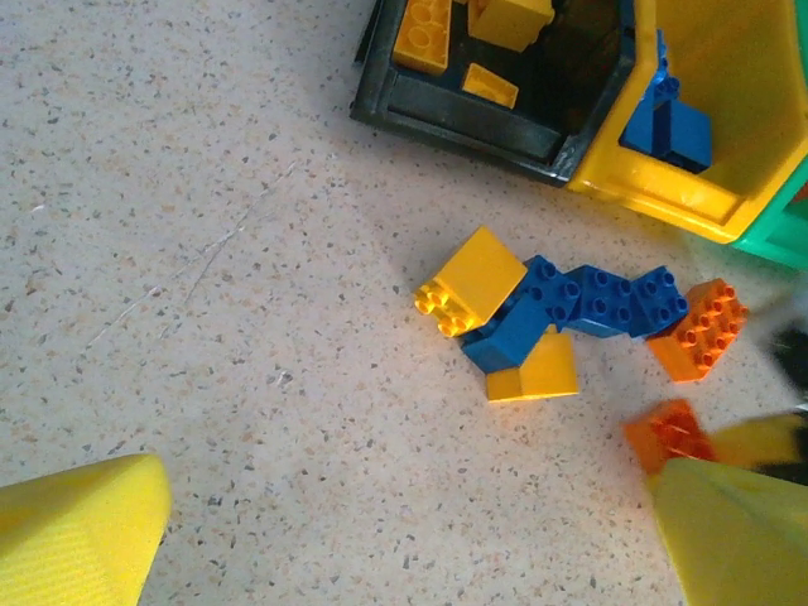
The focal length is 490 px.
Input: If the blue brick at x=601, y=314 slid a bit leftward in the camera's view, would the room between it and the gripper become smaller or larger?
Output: Smaller.
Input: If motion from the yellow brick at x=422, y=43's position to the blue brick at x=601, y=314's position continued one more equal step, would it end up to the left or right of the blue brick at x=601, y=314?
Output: Right.
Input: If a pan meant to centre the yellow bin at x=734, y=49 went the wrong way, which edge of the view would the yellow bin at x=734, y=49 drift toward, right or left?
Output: Right.
